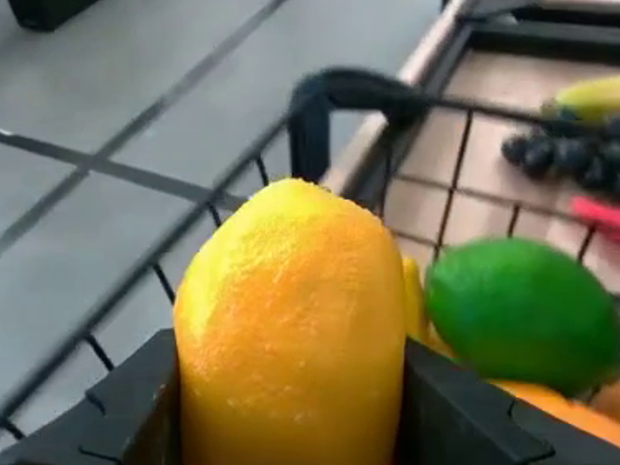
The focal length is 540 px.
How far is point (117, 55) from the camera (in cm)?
261.5
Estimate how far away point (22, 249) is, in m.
1.700
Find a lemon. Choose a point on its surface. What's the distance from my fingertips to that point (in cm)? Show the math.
Where the fingertips would meet: pixel (291, 357), depth ≈ 11.0 cm
Lemon: pixel (292, 350), depth ≈ 8.3 cm
Ahead = object depth − fingertip depth = 8.3 − 11.0 = -2.7 cm
Right of the fingertips ≈ -0.2 cm
Down from the fingertips ≈ -0.6 cm
Total distance = √(ahead² + right² + down²) = √((-2.7)² + (-0.2)² + (-0.6)²) = 2.8 cm
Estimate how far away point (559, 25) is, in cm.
43.6
